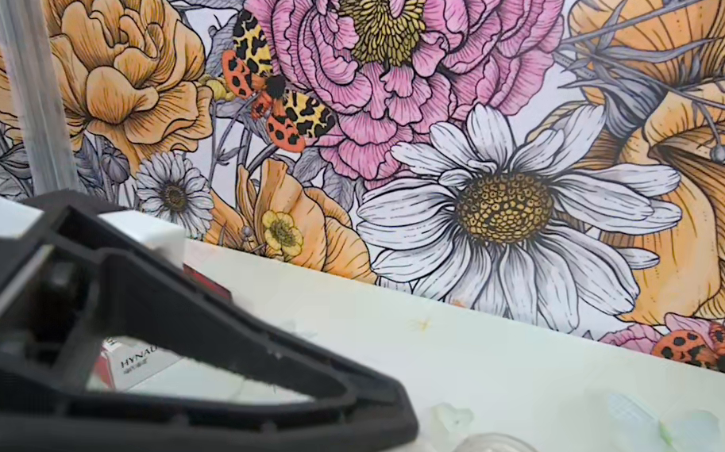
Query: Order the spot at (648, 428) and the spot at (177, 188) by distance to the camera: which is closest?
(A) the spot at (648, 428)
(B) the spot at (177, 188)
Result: A
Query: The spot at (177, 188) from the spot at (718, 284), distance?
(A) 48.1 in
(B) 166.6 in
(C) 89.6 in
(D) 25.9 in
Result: D
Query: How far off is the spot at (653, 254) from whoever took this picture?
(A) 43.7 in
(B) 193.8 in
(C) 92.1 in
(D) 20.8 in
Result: D
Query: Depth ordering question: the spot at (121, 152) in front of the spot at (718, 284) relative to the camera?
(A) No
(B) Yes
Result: A
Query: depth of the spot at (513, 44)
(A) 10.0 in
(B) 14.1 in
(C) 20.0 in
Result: C
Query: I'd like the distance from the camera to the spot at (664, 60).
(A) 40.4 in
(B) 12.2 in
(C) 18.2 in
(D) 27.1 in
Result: C
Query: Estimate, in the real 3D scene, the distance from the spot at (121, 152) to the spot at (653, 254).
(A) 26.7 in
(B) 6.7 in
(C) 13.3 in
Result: A
